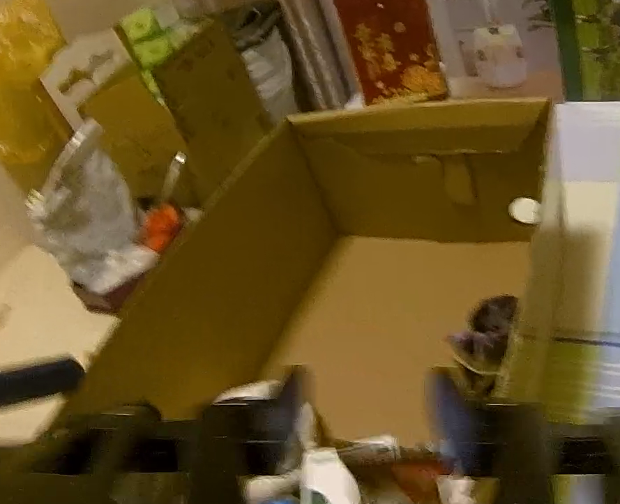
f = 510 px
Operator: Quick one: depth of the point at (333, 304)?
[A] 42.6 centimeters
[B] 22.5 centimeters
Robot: [A]
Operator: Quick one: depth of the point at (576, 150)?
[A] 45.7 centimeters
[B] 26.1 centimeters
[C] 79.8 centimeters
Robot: [A]
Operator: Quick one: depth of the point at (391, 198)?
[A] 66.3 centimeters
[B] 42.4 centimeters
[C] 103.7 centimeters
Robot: [B]
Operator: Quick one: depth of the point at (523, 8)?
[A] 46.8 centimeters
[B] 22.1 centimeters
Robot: [A]
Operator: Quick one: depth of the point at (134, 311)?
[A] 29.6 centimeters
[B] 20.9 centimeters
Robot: [A]
